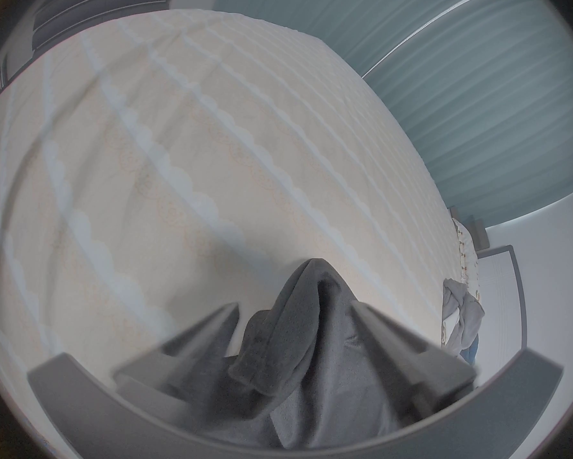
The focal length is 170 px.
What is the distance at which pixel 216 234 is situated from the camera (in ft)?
0.377

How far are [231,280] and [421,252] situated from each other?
40.9cm

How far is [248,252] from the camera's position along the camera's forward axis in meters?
0.124

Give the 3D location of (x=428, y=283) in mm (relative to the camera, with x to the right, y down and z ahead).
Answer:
(335, 132, 306)

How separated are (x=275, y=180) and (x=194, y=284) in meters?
0.111

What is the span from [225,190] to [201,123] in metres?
0.074

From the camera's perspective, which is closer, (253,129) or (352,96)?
(253,129)

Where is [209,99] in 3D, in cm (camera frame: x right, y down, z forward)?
(-8.3, -13.6, 13.8)

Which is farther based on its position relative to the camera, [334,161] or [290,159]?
[334,161]

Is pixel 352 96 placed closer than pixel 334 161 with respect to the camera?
No

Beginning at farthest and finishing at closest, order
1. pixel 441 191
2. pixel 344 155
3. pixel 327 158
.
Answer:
1. pixel 441 191
2. pixel 344 155
3. pixel 327 158

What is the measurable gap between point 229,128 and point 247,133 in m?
0.019

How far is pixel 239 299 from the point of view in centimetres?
11.1

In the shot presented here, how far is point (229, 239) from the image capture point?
119 mm

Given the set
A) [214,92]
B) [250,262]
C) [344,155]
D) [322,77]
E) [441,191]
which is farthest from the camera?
[441,191]

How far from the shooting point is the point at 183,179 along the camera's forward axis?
0.364 feet

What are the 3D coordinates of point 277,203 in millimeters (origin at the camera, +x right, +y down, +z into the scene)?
(-8, -24, 149)

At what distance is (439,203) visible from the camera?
0.673 metres

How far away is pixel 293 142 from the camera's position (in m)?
0.182

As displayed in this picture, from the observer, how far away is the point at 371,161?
28.4cm

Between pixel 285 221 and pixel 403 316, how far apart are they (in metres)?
0.248

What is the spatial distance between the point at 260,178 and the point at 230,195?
3.4 cm

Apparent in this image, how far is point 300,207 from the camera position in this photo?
16.1 centimetres
